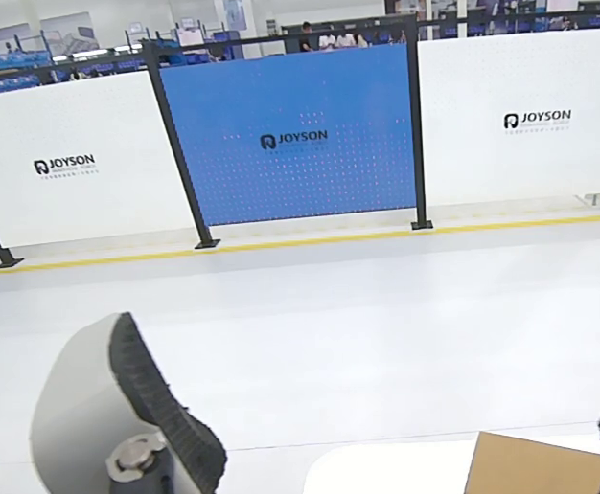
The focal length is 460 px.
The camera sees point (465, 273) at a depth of 2.2m.
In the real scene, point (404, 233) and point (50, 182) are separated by 2.2m, point to point.
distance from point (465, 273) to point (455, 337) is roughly 0.6m
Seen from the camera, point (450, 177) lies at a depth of 2.8m.
